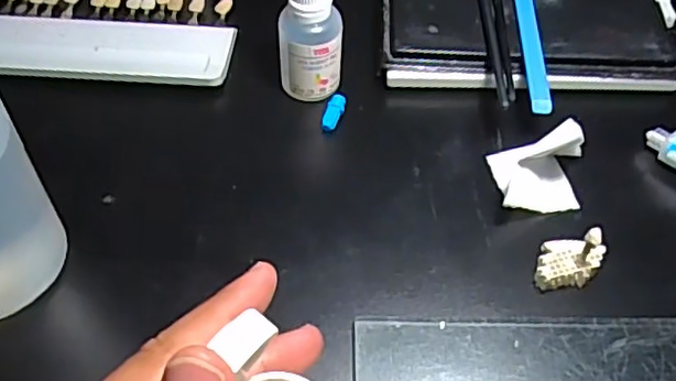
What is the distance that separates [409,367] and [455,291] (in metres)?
0.040

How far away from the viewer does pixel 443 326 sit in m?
0.269

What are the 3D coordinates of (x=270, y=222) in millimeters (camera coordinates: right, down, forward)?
(-30, 14, 301)

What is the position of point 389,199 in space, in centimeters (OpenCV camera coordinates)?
(2.3, 0.4, 31.1)

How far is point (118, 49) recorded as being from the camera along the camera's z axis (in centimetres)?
35.9

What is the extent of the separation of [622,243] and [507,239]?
0.051 metres

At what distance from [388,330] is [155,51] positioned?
0.194m

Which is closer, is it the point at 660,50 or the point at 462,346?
the point at 462,346

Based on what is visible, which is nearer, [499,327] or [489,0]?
[499,327]

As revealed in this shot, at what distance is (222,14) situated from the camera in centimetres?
38.8

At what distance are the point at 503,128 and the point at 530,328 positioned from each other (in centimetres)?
11.2

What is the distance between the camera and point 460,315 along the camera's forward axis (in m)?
0.272

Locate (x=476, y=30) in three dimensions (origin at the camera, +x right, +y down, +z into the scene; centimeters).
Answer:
(7.1, -8.3, 35.2)

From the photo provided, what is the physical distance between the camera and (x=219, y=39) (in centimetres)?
36.7

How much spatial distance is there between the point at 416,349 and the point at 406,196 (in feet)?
0.252

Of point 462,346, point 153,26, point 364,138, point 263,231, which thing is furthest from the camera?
point 153,26

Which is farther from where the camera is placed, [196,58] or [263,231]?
[196,58]

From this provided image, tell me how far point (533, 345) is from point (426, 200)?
0.080m

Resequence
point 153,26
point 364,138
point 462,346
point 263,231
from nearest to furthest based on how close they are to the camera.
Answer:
1. point 462,346
2. point 263,231
3. point 364,138
4. point 153,26

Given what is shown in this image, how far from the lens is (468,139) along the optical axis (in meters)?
0.334

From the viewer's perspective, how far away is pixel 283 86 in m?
0.348

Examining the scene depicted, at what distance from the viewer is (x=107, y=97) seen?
341mm

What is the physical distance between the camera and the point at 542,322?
0.887 feet
